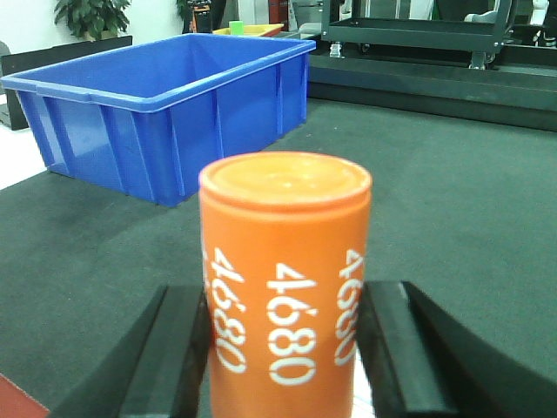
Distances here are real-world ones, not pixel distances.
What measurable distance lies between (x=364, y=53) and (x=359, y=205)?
175.2 cm

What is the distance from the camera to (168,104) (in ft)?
1.918

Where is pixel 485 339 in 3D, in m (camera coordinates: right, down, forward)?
(0.201, 0.142, 0.423)

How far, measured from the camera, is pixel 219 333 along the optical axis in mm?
107

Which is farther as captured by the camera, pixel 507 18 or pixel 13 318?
pixel 507 18

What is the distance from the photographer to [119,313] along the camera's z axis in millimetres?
462

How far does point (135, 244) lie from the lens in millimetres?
573

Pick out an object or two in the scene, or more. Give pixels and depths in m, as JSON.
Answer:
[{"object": "orange capacitor", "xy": [285, 253], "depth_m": 0.090}, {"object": "dark grey conveyor belt", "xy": [452, 191], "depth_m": 0.663}]

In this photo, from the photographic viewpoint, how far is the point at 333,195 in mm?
92

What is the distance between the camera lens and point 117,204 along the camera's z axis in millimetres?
672

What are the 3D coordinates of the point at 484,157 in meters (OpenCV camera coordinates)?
(0.354, -0.062, 0.749)

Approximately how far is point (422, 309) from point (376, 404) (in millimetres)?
22

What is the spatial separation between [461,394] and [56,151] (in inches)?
30.47

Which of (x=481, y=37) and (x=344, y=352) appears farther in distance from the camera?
(x=481, y=37)

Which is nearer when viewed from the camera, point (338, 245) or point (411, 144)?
point (338, 245)

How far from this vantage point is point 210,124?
2.219ft

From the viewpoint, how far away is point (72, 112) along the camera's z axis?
64.8 centimetres

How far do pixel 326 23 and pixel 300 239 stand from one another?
5.583 feet
